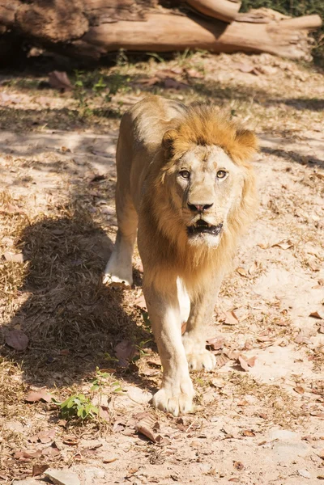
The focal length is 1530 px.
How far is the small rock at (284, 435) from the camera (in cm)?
869.0
